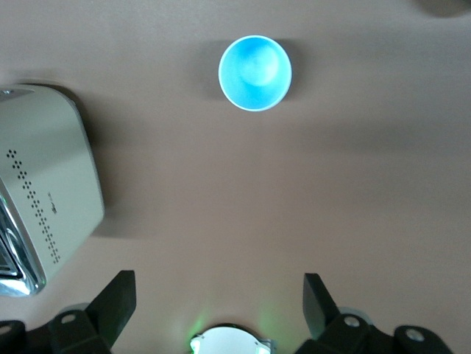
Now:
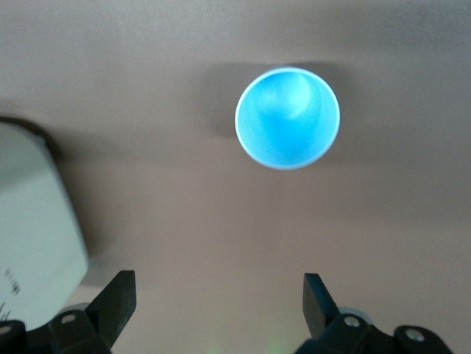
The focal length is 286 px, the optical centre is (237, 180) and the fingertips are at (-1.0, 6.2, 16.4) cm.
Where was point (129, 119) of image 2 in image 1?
[142, 86]
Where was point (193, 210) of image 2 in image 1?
[190, 163]
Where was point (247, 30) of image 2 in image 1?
[231, 15]
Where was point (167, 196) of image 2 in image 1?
[170, 151]
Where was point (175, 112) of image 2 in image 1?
[177, 80]
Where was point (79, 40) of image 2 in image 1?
[107, 23]
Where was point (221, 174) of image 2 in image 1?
[212, 131]
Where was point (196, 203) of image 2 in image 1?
[193, 157]
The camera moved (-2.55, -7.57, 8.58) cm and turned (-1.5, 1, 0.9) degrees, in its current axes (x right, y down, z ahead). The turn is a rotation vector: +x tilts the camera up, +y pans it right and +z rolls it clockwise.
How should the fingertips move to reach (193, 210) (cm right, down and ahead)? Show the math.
Match in image 1: (190, 163)
Lens distortion: small
Without the rotation = (190, 163) rotated by (1.5, -1, -0.9) degrees = (184, 156)
Parallax in y = 156 - 210 = -54 px
Pixels from centre = 156 - 180 = -24 px
Depth = (focal length · move down - pixels from centre · move ahead) / parallax = (286 · (-7.57) - (-24) · 8.58) / (-54) = (-2165.02 - (-205.92)) / (-54) = -1959.1 / (-54) = 36.3 cm
Right of the camera = (x - centre x) · depth / focal length = (193 - 237) · 36.3 / 286 = -5.6 cm
Down from the camera = (y - centre y) · depth / focal length = (210 - 180) · 36.3 / 286 = 3.8 cm
From the fingertips = (right, down, depth) - fingertips = (-5.6, 3.8, 36.3) - (-1.0, 6.2, 16.4) = (-4.6, -2.4, 19.9) cm
Between the fingers? no
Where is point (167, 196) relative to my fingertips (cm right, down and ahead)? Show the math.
Match in image 1: (170, 151)
Lens distortion: small
Without the rotation = (170, 151) rotated by (1.5, -1, -0.9) degrees = (164, 144)
Parallax in y = 144 - 196 = -52 px
Pixels from centre = 144 - 180 = -36 px
Depth = (focal length · move down - pixels from centre · move ahead) / parallax = (286 · (-7.57) - (-36) · 8.58) / (-52) = (-2165.02 - (-308.88)) / (-52) = -1856.14 / (-52) = 35.7 cm
Right of the camera = (x - centre x) · depth / focal length = (167 - 237) · 35.7 / 286 = -8.7 cm
Down from the camera = (y - centre y) · depth / focal length = (196 - 180) · 35.7 / 286 = 2.0 cm
From the fingertips = (right, down, depth) - fingertips = (-8.7, 2.0, 35.7) - (-1.0, 6.2, 16.4) = (-7.7, -4.2, 19.3) cm
Between the fingers? no
